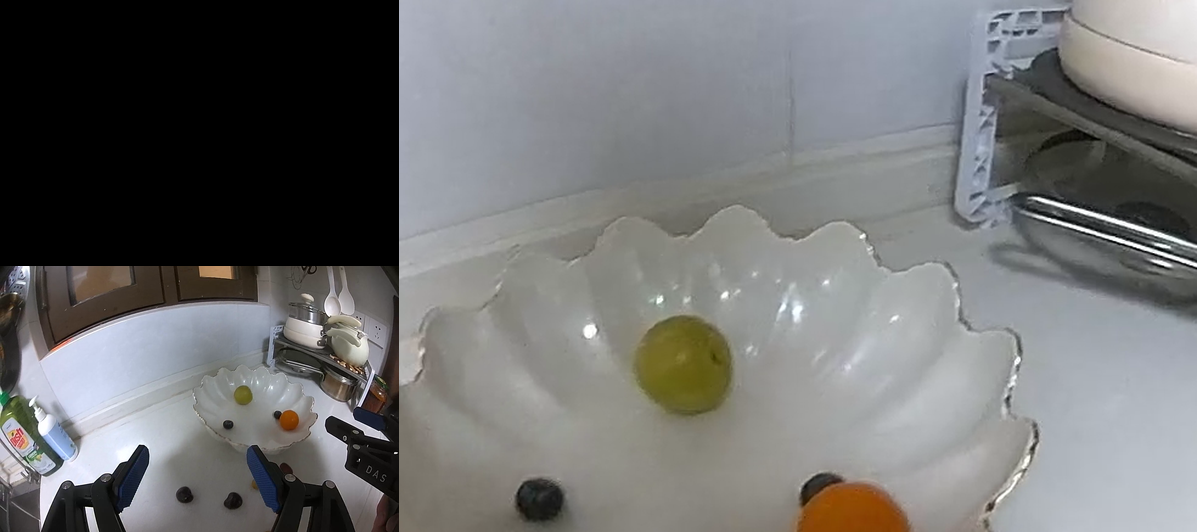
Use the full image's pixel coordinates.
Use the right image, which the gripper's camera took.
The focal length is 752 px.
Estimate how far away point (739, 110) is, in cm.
47.7
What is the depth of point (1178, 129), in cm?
37.0
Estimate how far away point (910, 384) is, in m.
0.364
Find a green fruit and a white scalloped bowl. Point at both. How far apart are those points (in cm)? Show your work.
Green fruit: at (683, 364), depth ≈ 35.3 cm
White scalloped bowl: at (906, 314), depth ≈ 37.4 cm
Gap in the image plane ≈ 11.2 cm
Depth gap = 37.4 - 35.3 = 2.1 cm
Total distance = sqrt(gap in the image plane^2 + depth gap^2) = sqrt(11.2^2 + 2.1^2) = 11.4 cm
